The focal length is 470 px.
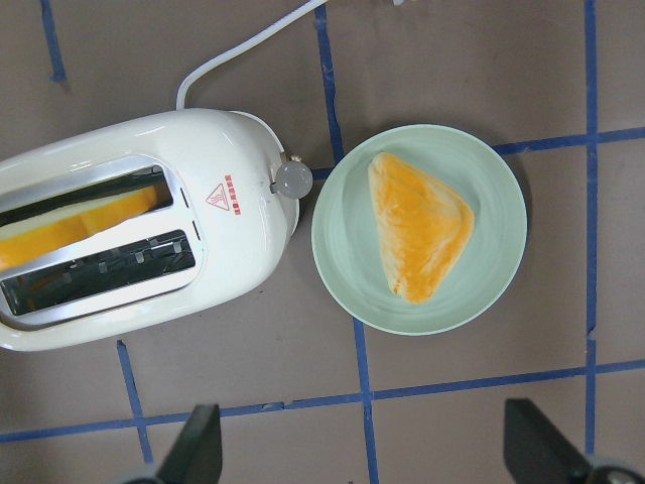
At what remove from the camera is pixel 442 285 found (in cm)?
45.3

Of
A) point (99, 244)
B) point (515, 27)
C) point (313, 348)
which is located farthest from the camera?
point (313, 348)

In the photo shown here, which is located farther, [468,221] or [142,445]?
[142,445]

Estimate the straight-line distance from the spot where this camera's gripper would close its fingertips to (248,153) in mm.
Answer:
177

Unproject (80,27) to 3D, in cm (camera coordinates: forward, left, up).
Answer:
(41.4, 21.7, 19.0)

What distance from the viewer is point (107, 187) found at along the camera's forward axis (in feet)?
1.010

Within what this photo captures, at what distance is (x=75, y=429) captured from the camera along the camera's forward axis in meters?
0.503

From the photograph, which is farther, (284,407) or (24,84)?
(284,407)

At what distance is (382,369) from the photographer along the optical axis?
1.590 feet

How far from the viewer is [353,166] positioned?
425 mm

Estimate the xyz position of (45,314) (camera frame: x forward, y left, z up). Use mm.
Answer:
(309, 184, -48)

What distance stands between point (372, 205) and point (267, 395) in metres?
0.231

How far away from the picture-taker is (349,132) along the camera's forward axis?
1.417 ft

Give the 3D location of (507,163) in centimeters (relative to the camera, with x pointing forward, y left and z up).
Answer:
(43.7, -17.0, 7.3)

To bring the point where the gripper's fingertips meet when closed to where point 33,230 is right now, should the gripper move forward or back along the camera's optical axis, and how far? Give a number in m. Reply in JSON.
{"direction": "forward", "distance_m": 0.062}

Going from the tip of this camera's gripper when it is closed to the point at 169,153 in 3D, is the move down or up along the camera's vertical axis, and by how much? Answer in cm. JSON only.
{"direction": "up", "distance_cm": 11.1}

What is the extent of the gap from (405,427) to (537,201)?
0.880 feet

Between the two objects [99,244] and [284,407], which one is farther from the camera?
[284,407]

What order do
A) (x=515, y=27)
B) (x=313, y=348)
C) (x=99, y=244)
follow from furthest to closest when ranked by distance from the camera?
(x=313, y=348) → (x=515, y=27) → (x=99, y=244)

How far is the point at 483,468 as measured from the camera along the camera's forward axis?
0.510 m

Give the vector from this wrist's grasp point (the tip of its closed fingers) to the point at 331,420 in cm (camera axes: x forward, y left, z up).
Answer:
(33.8, 0.5, -13.2)

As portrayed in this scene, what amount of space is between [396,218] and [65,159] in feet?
0.824

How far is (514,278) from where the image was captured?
462 mm

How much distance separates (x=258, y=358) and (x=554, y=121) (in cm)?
36.6

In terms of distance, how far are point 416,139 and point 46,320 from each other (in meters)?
0.321

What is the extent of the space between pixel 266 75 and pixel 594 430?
1.626 ft

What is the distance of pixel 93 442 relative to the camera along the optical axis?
1.660ft
